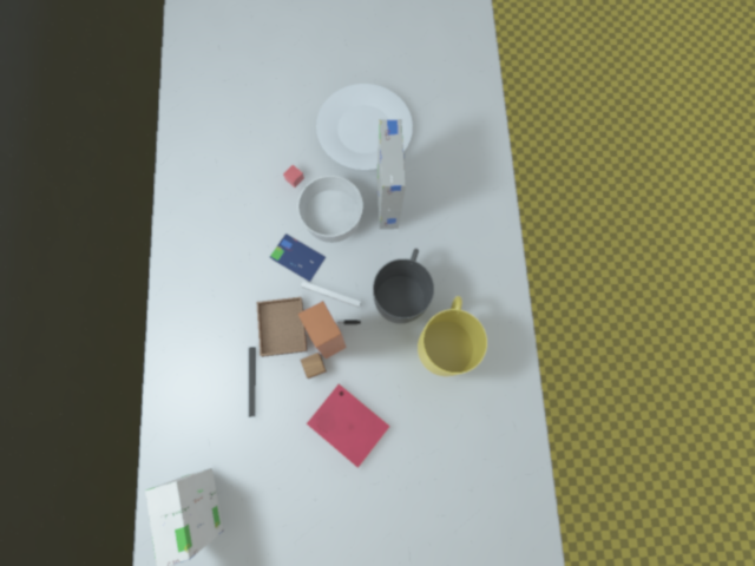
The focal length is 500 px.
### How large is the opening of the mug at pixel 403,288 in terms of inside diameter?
3.7 inches

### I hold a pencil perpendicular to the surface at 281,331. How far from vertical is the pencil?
0 degrees

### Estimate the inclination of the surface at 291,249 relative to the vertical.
90 degrees

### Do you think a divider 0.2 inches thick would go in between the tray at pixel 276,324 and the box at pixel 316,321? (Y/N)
Y

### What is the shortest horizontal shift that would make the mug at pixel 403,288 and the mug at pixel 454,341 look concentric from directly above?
4.4 inches

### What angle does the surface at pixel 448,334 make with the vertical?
90 degrees

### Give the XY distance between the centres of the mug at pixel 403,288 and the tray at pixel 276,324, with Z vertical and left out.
8.1 inches

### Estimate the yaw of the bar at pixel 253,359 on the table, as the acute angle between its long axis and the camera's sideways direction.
87 degrees

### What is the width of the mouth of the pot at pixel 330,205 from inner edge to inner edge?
4.2 inches

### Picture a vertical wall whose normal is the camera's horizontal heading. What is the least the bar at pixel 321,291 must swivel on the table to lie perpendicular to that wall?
75 degrees

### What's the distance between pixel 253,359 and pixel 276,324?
2.7 inches

